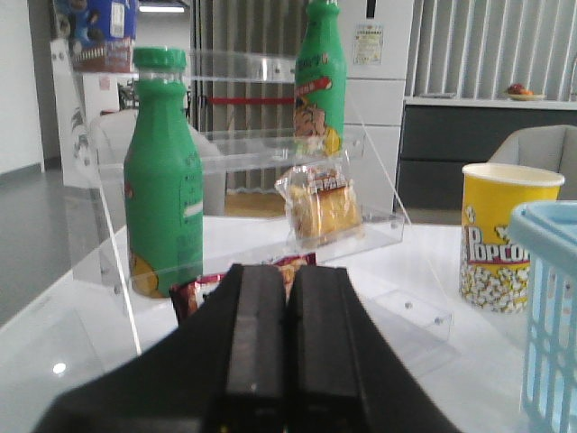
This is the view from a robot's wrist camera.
Prompt: Were the photo reflected across its horizontal midline, where would the popcorn cup end up, left or right?
(a) right
(b) left
Response: a

Prompt: Exchanging the green bottle at pixel (163, 164) with the popcorn cup, does the green bottle at pixel (163, 164) travel toward the image's left or right side?
(a) right
(b) left
Response: a

Prompt: For a loop over y counting up from 0 in top-left-origin pixel coordinates, which is reached first, the popcorn cup or the green bottle at pixel (163, 164)?
(a) the popcorn cup
(b) the green bottle
Response: b

Prompt: Looking at this photo's reflection in a mirror, which side of the picture is the green bottle at pixel (163, 164) on, left or right?
(a) right
(b) left
Response: a

